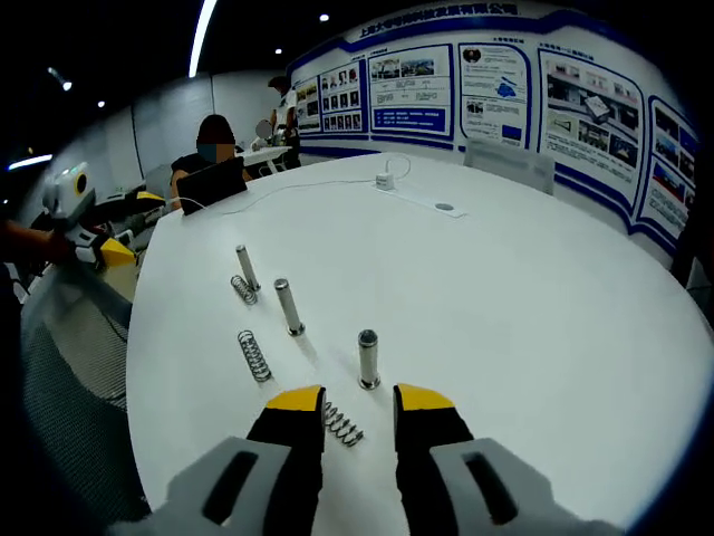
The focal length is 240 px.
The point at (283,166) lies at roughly 2.3m from the camera.
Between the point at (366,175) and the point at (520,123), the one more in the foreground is the point at (366,175).
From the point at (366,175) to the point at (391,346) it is 0.6m.
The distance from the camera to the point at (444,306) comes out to 0.2m.
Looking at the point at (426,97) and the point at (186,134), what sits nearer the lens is the point at (426,97).
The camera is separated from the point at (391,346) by 0.2m.
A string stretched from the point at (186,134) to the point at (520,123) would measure 4.9m.
